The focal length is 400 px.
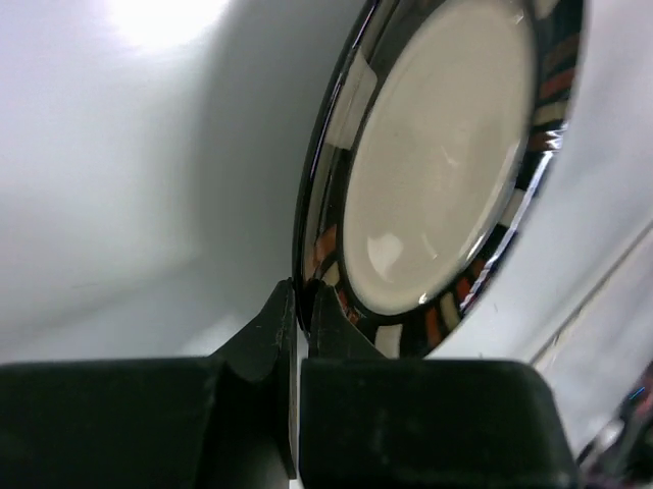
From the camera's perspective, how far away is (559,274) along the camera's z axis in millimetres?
393

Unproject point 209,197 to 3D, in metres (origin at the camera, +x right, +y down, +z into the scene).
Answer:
(-0.048, -0.019, 0.160)

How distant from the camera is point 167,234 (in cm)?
15.6

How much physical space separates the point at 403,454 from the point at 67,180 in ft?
0.463

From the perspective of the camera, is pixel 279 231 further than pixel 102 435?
Yes

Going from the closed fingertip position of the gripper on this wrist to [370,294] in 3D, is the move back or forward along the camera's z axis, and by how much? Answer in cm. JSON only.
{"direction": "forward", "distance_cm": 3.1}

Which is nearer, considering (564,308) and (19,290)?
(19,290)

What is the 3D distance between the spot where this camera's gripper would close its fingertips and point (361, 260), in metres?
0.031

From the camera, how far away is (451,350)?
31.9 centimetres

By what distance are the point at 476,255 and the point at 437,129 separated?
8.7cm

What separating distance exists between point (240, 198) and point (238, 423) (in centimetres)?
12.8

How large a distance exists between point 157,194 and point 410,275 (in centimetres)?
11.8

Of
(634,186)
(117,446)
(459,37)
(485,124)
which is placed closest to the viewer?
(117,446)

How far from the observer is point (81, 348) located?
0.151m

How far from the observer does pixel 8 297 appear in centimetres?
13.2

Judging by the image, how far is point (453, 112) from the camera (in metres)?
0.175

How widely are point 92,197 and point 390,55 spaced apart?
0.372 ft

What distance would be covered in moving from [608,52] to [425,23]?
0.245 meters

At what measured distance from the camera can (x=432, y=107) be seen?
0.164 m

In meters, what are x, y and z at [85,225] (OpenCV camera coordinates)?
(-0.085, -0.007, 0.138)

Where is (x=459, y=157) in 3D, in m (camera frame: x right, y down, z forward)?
(0.061, -0.042, 0.190)

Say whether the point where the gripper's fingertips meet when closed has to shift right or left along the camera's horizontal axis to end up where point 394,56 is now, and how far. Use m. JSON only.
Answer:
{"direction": "right", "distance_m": 0.029}

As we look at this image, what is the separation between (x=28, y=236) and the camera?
0.423 ft

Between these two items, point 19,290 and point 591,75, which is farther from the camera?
point 591,75

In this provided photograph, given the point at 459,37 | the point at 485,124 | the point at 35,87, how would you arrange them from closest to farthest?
the point at 35,87 → the point at 459,37 → the point at 485,124

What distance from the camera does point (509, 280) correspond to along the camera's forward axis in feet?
1.103

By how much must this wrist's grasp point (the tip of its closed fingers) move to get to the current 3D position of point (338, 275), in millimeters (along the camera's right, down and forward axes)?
(10, -6, 13)
